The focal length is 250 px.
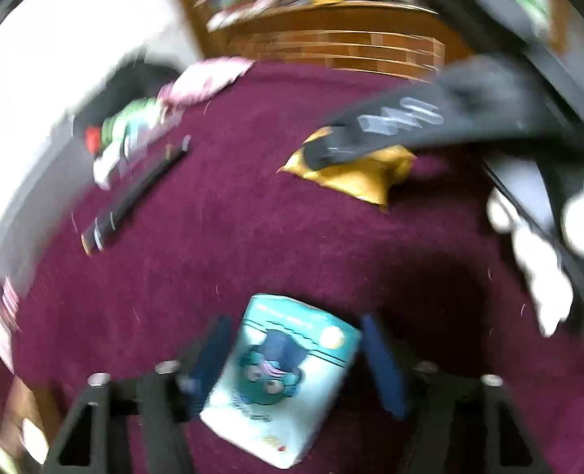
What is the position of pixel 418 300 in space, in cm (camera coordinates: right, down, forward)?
(7.1, 3.4, 12.3)

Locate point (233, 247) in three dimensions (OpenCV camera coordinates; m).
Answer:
(-0.041, 0.007, 0.172)

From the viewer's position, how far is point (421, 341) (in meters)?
0.110

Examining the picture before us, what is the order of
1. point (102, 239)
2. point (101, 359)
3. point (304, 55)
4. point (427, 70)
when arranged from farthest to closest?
point (304, 55)
point (427, 70)
point (102, 239)
point (101, 359)

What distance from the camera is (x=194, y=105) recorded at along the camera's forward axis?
357mm

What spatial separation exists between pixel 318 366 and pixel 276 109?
27.8 cm

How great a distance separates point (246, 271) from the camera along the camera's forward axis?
15.9cm

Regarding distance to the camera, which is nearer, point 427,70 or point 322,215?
point 322,215

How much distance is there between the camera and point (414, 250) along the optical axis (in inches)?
5.51

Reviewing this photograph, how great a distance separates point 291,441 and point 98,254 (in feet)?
0.851

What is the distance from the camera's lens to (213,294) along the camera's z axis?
15.5cm

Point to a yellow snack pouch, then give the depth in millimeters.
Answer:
(354,174), 142 millimeters

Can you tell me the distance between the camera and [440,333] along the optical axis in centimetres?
11.0

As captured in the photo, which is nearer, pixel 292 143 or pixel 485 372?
pixel 485 372

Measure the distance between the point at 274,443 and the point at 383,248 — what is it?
12.4cm

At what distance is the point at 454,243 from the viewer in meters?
0.135

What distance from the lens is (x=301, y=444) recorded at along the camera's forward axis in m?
0.081

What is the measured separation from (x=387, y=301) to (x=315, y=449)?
8.9 cm
